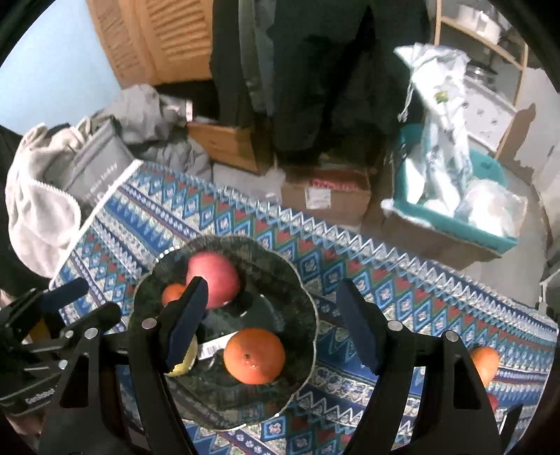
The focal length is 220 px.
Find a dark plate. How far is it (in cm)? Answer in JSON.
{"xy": [273, 300], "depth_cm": 26.5}
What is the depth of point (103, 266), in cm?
32.1
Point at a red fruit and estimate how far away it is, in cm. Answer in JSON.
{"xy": [214, 267], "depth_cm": 23.3}
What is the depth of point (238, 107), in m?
0.48
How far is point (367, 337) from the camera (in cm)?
7.1
